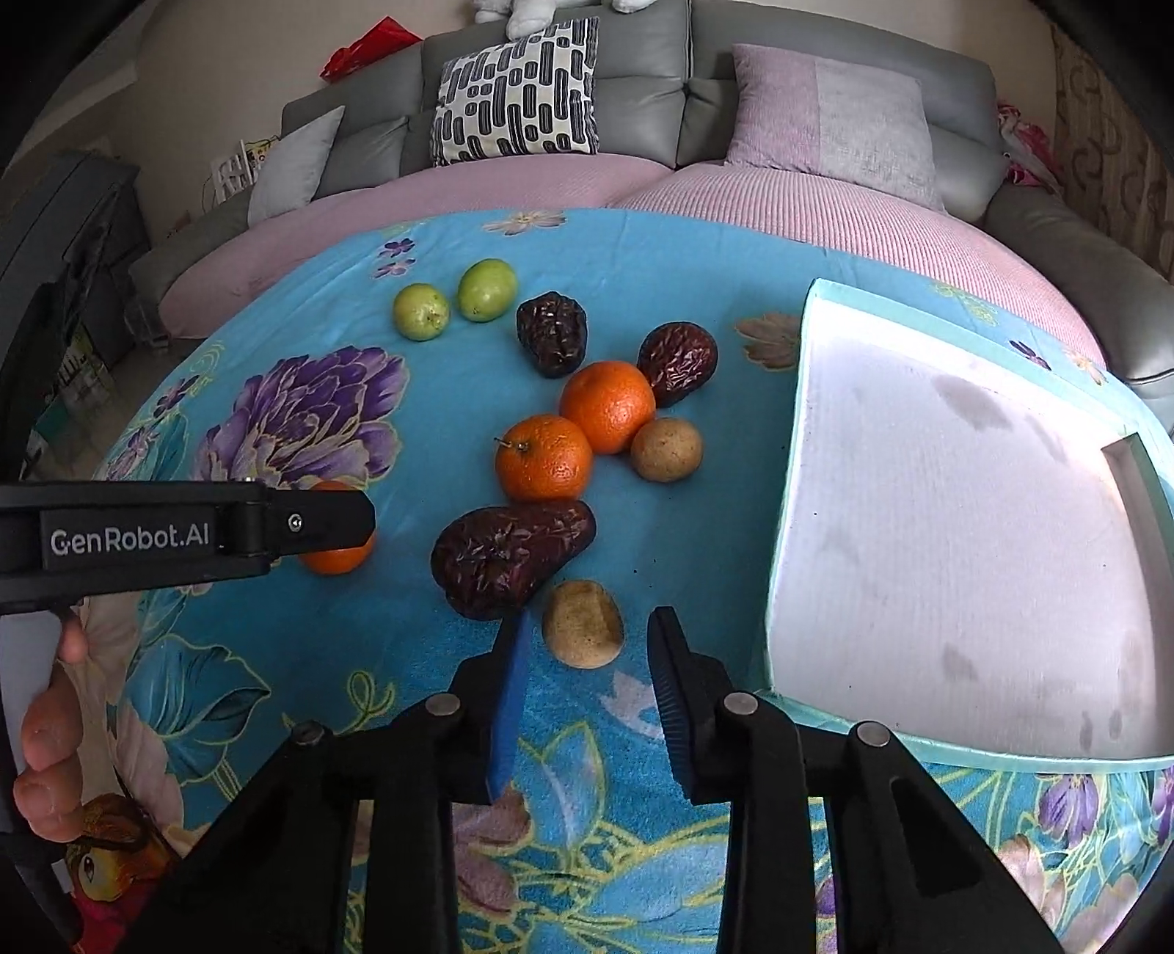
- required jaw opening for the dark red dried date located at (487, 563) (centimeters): 3.1
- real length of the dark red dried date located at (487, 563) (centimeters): 4.7
